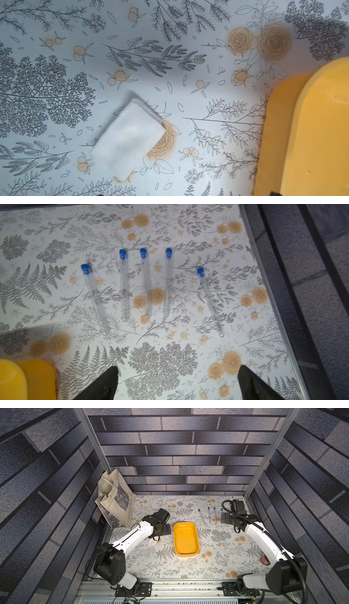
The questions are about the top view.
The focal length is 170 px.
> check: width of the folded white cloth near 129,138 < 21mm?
No
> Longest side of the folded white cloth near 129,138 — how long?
~76mm
